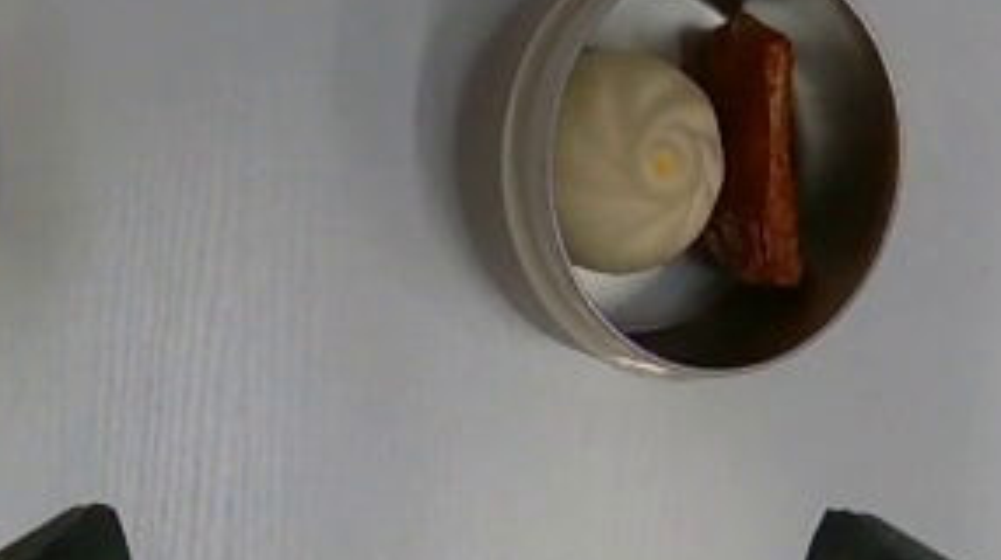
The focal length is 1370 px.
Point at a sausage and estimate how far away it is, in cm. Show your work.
Location: (750, 152)
Opposite edges: (745, 15), (756, 284)
Size in the image = √((756 - 745)² + (284 - 15)²) = 269 px
Real size ≈ 7.4 cm
Distance = focal length · real size / size in the image = 1370 · 7.4 / 269 = 37.7 cm
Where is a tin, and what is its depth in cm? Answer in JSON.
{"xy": [523, 176], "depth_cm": 34.0}
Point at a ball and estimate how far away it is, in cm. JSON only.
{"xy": [642, 155], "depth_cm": 34.9}
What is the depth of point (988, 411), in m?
0.466
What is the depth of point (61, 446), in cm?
34.1
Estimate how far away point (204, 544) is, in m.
0.360
